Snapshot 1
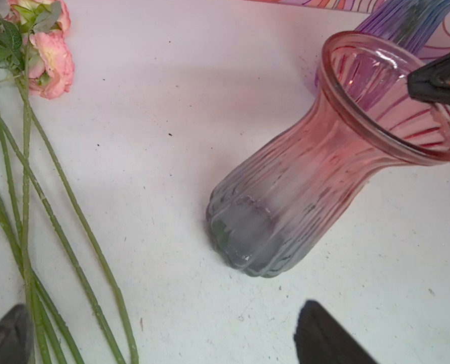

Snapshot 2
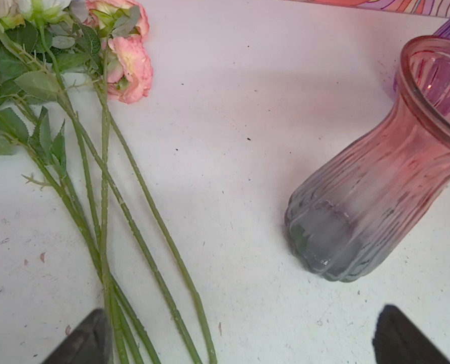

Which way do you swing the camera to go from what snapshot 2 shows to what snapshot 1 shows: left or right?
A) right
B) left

A) right

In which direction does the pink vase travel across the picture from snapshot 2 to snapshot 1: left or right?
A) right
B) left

B) left

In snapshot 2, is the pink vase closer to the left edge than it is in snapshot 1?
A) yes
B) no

B) no

